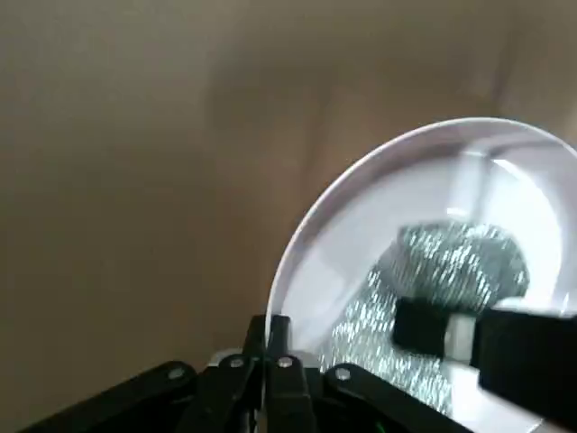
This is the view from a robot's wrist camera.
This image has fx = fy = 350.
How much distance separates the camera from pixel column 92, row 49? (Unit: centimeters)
~12.2 cm.
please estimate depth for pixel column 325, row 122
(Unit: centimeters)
~14.5 cm.
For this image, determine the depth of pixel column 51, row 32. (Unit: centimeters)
~11.9 cm.
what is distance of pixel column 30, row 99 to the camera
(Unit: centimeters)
~12.3 cm.
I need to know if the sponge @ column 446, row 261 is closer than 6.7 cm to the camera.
No.
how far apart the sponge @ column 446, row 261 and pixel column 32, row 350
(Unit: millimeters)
~186 mm.
